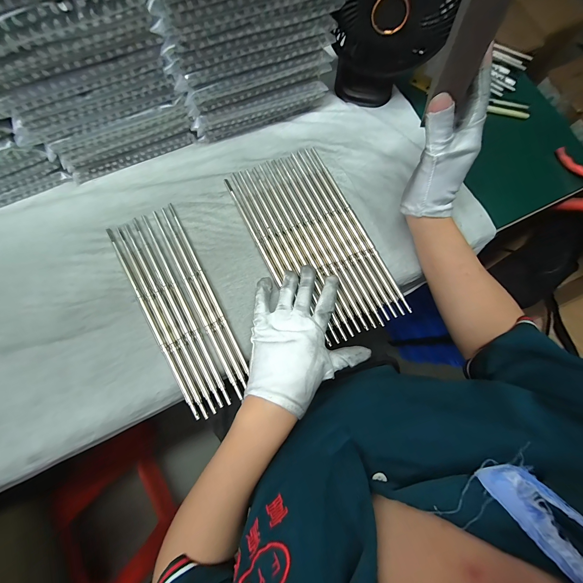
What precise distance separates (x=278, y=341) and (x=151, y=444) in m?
0.88

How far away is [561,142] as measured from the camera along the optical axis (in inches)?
15.10

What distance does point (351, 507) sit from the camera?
0.602ft

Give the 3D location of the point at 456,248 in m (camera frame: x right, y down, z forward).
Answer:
(0.191, -0.049, 0.304)

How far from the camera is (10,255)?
34.4 cm

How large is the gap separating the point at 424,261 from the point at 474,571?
0.28 metres

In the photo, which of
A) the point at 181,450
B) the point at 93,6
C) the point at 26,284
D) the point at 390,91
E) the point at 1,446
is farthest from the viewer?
the point at 181,450

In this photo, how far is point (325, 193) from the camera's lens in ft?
1.19

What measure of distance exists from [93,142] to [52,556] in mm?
725

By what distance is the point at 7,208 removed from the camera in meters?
0.35

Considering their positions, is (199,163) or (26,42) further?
(199,163)

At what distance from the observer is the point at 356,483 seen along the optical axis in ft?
0.64

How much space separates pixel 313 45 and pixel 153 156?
25.2cm

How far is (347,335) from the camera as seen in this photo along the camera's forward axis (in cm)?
31.8

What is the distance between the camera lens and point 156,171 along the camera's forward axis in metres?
0.37

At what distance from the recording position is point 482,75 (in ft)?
0.77

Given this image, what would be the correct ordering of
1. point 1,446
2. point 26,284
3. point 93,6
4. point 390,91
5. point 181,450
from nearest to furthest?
point 93,6 → point 1,446 → point 26,284 → point 390,91 → point 181,450

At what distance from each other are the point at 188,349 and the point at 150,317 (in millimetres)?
61

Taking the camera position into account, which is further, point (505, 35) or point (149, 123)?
point (505, 35)

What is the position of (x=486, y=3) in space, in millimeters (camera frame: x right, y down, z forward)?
(126, -186, 170)

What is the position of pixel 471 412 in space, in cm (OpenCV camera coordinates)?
(13.9, 9.4, 20.4)

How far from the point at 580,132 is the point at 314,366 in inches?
47.97

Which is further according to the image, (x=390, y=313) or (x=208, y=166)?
(x=208, y=166)
